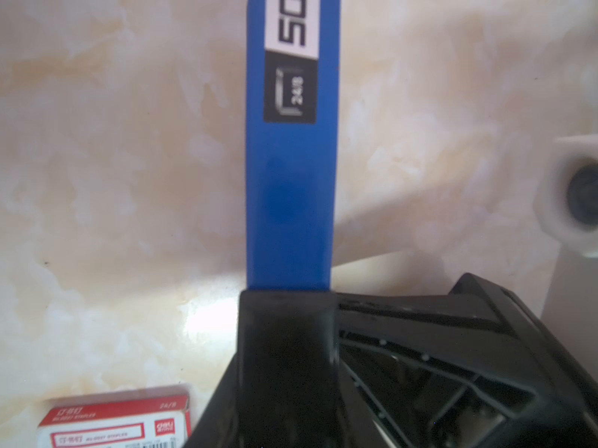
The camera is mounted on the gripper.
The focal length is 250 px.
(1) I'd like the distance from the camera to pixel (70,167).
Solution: 10.6 cm
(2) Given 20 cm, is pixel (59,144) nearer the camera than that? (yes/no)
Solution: yes
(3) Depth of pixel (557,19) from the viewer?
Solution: 14.8 cm
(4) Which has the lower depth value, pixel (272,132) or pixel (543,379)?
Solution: pixel (272,132)
